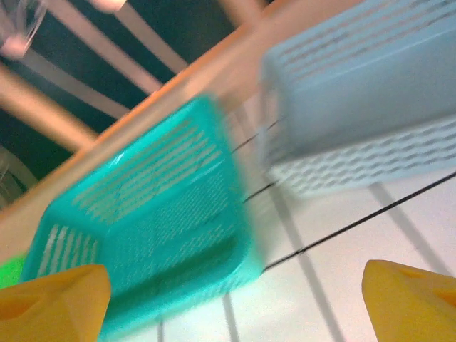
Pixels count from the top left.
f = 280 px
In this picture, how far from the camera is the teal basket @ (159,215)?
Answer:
about 18.0 in
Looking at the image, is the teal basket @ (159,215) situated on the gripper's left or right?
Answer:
left
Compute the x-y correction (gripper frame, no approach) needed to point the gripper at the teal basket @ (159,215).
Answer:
left by 4.5 in and down by 7.6 in
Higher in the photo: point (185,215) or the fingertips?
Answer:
point (185,215)
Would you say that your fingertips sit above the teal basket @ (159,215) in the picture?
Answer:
no
